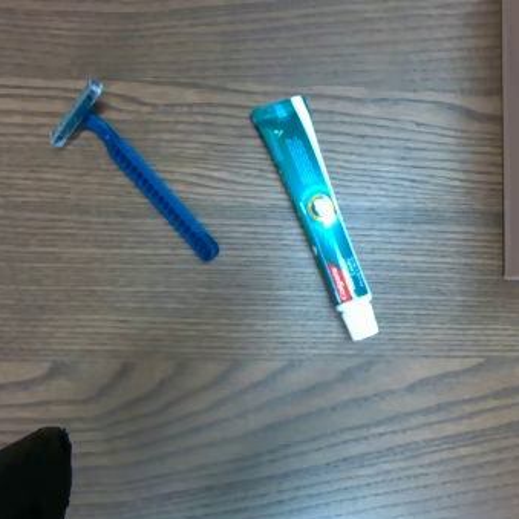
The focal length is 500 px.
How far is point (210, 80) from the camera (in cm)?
29.0
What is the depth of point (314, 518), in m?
0.289
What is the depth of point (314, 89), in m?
0.297
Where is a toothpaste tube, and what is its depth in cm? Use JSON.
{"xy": [282, 121], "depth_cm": 28.5}
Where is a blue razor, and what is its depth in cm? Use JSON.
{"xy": [81, 117], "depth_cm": 27.1}
